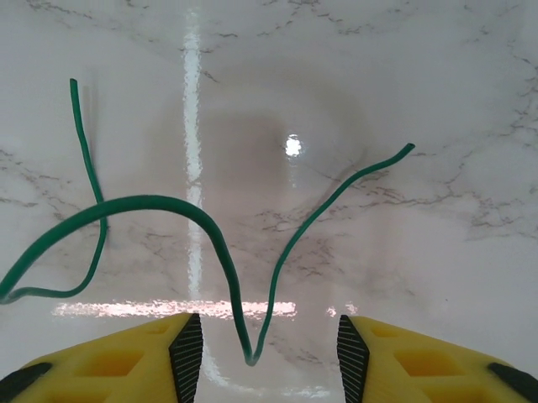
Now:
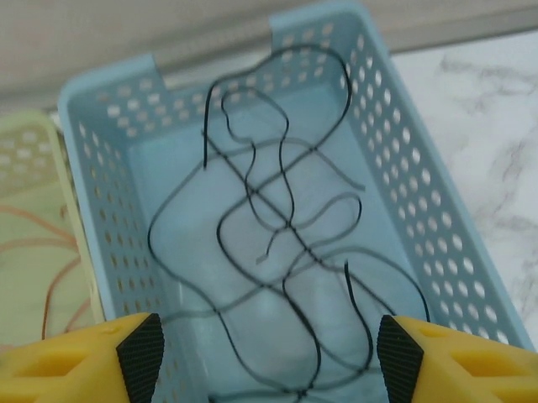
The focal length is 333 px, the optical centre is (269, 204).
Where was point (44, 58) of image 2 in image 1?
out of view
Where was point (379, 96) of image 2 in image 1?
out of view
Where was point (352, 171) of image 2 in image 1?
out of view
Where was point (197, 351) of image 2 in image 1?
out of view
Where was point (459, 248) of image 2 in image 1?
out of view
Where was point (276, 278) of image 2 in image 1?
out of view
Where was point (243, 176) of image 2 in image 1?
out of view
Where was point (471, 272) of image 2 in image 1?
out of view
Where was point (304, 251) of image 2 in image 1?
out of view
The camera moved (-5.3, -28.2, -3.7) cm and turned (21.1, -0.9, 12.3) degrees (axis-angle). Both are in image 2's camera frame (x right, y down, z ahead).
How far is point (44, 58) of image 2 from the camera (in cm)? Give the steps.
Same point in image 1: out of view, so can't triangulate
Estimated depth ≈ 27.7 cm
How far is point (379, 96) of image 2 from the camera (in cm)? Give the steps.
Same point in image 1: out of view, so can't triangulate
Estimated depth ≈ 23.0 cm
